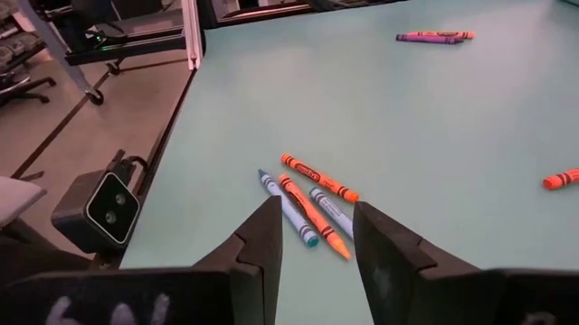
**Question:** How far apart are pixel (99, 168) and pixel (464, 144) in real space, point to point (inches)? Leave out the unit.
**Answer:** 76.5

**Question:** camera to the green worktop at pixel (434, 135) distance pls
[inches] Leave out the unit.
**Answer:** 10.7

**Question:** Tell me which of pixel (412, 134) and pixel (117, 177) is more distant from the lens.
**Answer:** pixel (412, 134)

